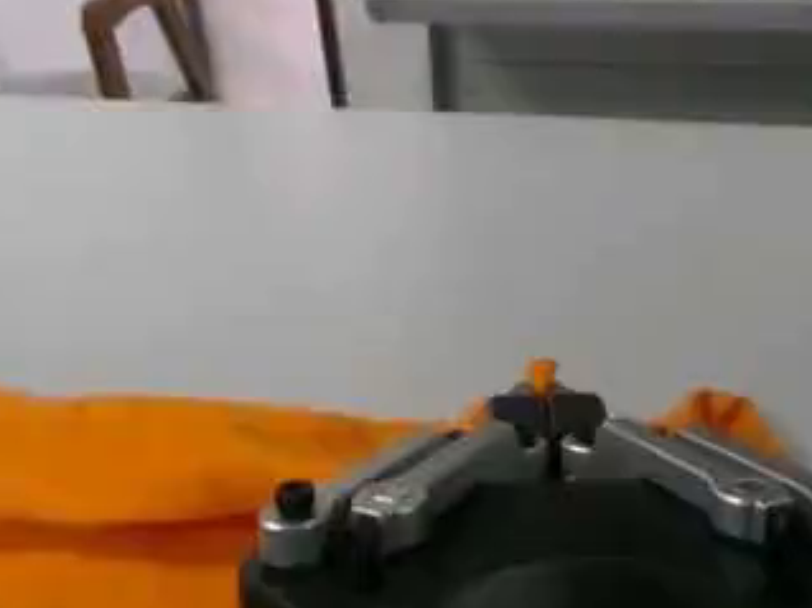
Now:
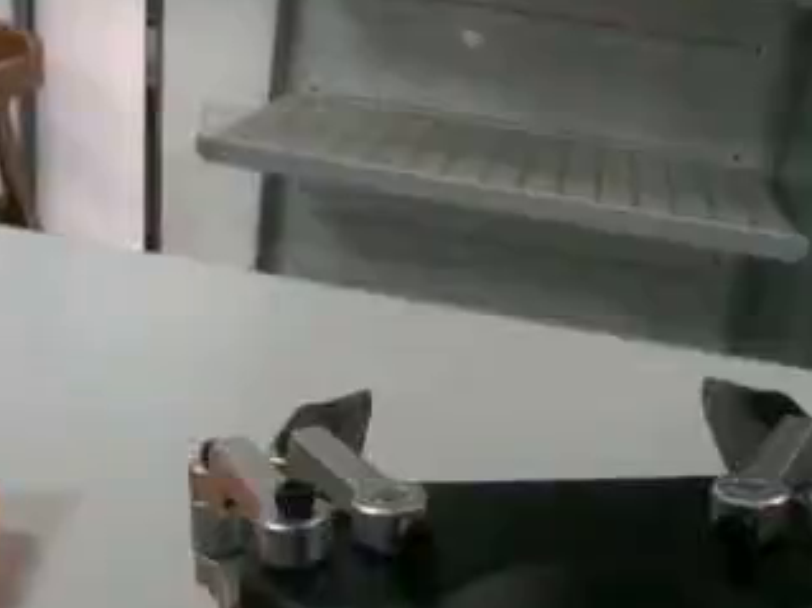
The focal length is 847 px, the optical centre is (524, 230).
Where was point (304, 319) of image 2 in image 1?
[540, 157]
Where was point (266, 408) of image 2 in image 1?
[531, 254]
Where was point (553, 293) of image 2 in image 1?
[750, 114]
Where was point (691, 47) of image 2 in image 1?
out of view
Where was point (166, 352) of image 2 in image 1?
[409, 208]
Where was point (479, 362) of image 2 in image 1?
[749, 179]
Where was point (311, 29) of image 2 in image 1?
out of view
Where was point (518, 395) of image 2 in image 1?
[806, 210]
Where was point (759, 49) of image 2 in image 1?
out of view
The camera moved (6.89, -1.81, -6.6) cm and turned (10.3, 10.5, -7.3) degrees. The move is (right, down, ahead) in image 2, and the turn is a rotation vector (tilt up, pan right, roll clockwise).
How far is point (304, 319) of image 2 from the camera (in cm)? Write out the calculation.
Same point in image 1: (540, 157)
Lens distortion: small
Without the rotation = (540, 157) rotated by (-10.3, -10.5, 7.3) degrees = (383, 302)
Disparity in x = 383 - 304 = 79 px
Pixels from centre = 383 - 524 = -141 px
Depth = (focal length * move right - pixels from centre * move ahead) / disparity = (847 * 6.89 - (-141) * (-6.6)) / 79 = (5835.83 - 930.6) / 79 = 4905.23 / 79 = 62.1 cm
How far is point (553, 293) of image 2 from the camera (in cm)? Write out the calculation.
Same point in image 1: (750, 114)
Lens distortion: small
Without the rotation = (750, 114) rotated by (-10.3, -10.5, 7.3) degrees = (592, 287)
Disparity in x = 592 - 553 = 39 px
Pixels from centre = 592 - 524 = 68 px
Depth = (focal length * move right - pixels from centre * move ahead) / disparity = (847 * 6.89 - 68 * (-6.6)) / 39 = (5835.83 - (-448.8)) / 39 = 6284.63 / 39 = 161.1 cm
